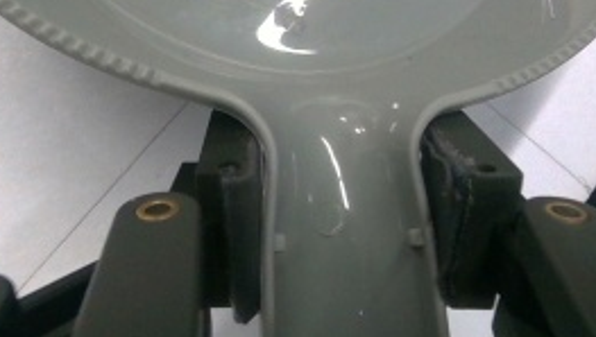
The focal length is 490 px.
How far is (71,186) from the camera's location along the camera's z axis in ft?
0.413

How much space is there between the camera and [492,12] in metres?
0.130

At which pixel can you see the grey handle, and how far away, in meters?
(347, 286), 0.093 meters

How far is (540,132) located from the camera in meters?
0.145

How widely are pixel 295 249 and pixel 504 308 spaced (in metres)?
0.039

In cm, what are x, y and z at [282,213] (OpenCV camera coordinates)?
(-0.3, 0.9, 9.7)

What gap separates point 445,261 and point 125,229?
5.5 cm

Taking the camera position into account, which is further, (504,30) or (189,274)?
(504,30)

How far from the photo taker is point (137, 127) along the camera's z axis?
13.1cm

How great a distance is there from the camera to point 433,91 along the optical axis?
0.353 ft

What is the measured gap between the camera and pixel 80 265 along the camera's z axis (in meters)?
0.122

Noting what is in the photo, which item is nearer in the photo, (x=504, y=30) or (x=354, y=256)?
(x=354, y=256)

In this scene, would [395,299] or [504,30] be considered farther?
[504,30]

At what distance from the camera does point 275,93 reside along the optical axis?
0.364 ft

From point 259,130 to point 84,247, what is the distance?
0.197ft

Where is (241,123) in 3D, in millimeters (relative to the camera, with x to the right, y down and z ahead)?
(-11, -9, 99)

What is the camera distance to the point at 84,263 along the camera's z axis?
4.82 inches

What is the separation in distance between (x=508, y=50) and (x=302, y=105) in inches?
1.97
